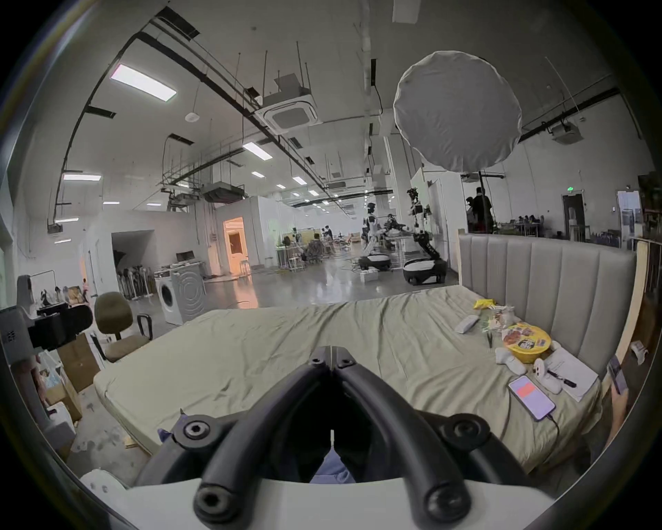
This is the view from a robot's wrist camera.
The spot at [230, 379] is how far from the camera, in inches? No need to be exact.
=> 22 inches from the camera.
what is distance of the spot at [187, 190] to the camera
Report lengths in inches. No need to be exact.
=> Depth: 235 inches.
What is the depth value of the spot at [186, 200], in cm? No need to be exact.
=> About 626 centimetres.
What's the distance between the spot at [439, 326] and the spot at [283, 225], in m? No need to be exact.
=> approx 8.09 metres
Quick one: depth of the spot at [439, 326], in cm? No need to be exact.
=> It's roughly 73 centimetres from the lens.
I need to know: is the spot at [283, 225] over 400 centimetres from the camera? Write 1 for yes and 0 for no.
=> 1
